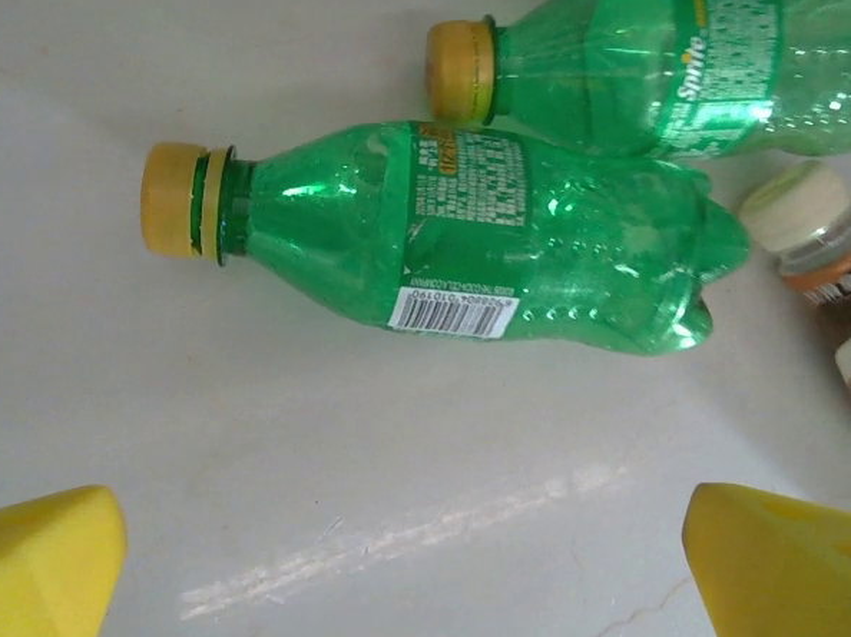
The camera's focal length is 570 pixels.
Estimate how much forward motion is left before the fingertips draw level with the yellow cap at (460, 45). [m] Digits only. 0.112
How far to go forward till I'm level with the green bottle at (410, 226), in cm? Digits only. 5.7
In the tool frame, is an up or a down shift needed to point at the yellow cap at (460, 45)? up
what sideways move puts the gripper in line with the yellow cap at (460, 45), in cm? right 1.7
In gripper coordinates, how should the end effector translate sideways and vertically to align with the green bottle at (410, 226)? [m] right 0.002 / up 0.031
